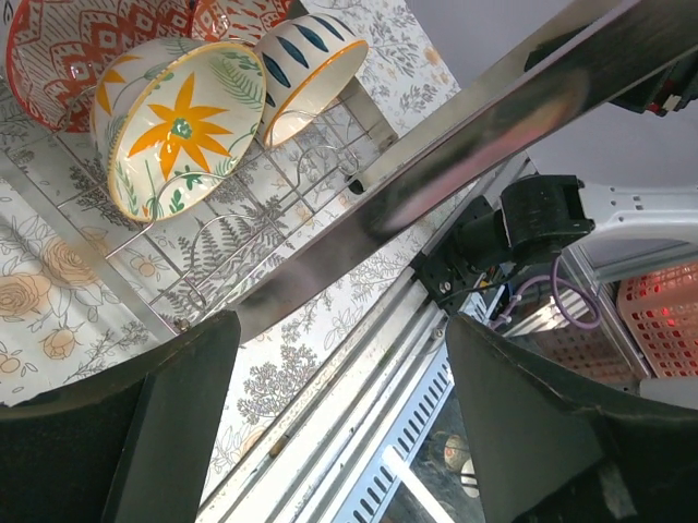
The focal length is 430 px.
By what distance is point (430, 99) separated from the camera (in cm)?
61.0

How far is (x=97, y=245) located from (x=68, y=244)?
0.057 feet

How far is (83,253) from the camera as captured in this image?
285 mm

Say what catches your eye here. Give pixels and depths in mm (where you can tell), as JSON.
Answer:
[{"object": "yellow-flower bowl", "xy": [175, 125]}, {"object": "blue-dashed bowl", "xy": [311, 63], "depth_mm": 287}]

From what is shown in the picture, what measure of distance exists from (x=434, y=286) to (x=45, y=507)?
444 millimetres

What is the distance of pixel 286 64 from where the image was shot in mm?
289

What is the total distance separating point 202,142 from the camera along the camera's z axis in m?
0.277

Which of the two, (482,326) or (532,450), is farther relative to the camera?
(482,326)

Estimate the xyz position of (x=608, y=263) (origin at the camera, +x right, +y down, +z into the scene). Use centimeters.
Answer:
(47.9, -0.9, 78.6)

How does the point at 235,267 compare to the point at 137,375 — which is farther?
the point at 235,267

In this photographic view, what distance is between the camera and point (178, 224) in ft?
1.089

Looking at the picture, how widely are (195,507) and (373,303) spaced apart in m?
0.330

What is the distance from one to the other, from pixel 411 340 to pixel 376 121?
268 millimetres

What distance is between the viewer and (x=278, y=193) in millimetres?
400

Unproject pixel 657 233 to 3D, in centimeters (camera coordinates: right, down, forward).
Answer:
(33.0, -3.7, 45.3)

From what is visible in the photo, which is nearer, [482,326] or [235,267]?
[482,326]

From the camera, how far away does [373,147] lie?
0.502 meters

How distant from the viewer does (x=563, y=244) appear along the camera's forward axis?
0.439 m
